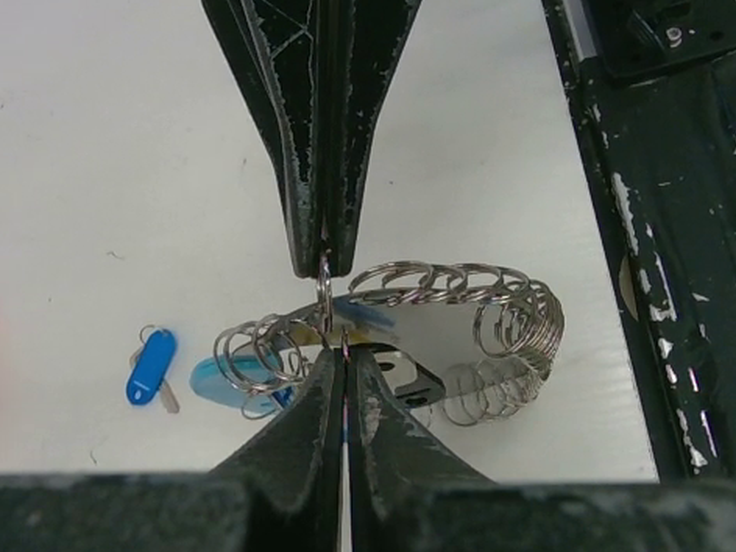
(1) From the camera, how far is point 125,434? (Unit: inches) Roughly is fine. Reply in plain English.
Solution: Depth: 14 inches.
(2) Which is closer to where the photo was taken from, point 410,362 or point 644,507? Reply in plain English.
Solution: Point 644,507 is closest.
(3) depth from camera for point 100,385
(Unit: inches) Roughly is fine. Reply in plain English.
Solution: Roughly 15 inches from the viewpoint.
(4) Let me check the distance from point 63,336 to point 415,100. (Unit: inches) Roughly is fine. Reply in plain English.
Solution: Roughly 11 inches in a straight line.
